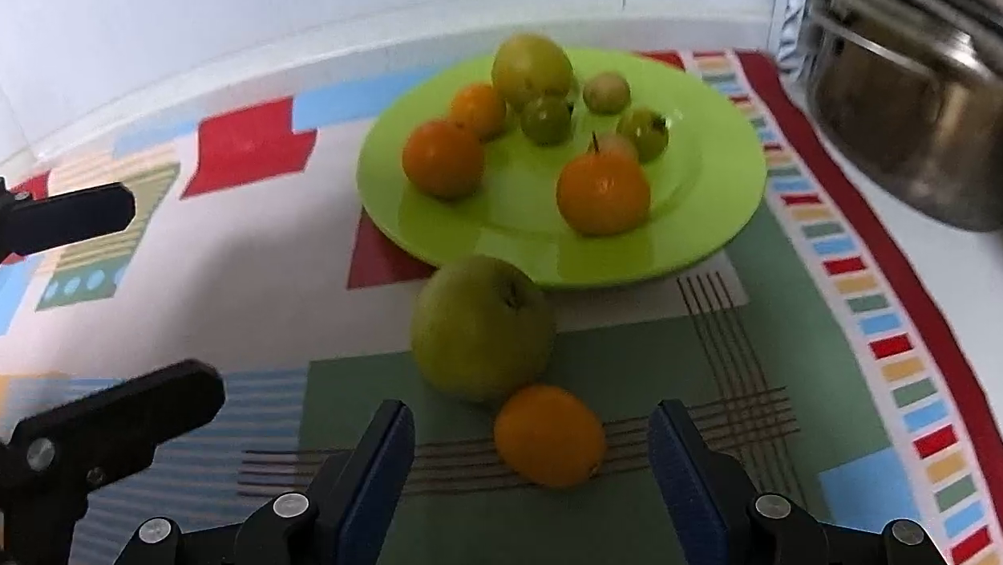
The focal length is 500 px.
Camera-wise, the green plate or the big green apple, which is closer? the big green apple
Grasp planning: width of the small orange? 3.6 centimetres
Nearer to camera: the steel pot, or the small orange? the small orange
